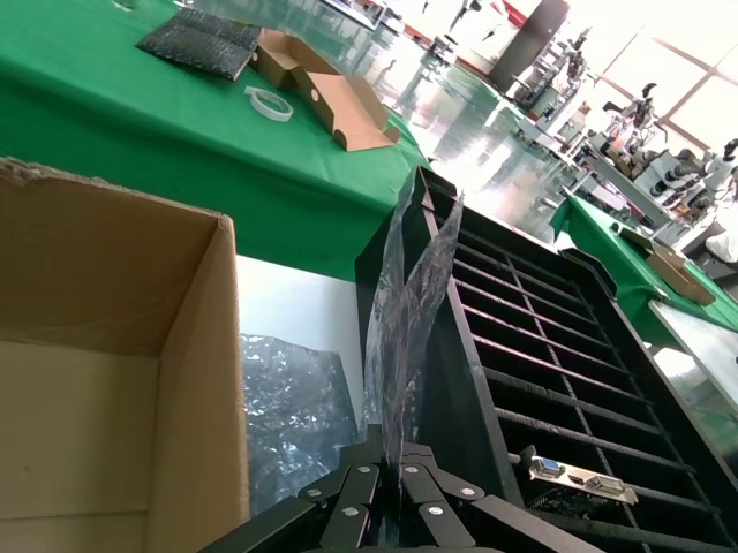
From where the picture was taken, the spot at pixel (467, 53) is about 7690 mm away.
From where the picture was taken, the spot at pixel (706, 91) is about 7081 mm away.
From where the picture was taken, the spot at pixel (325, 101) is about 961 mm away.
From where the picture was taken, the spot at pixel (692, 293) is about 1745 mm away.
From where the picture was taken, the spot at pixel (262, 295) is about 500 mm away.
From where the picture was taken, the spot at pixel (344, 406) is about 395 mm away.
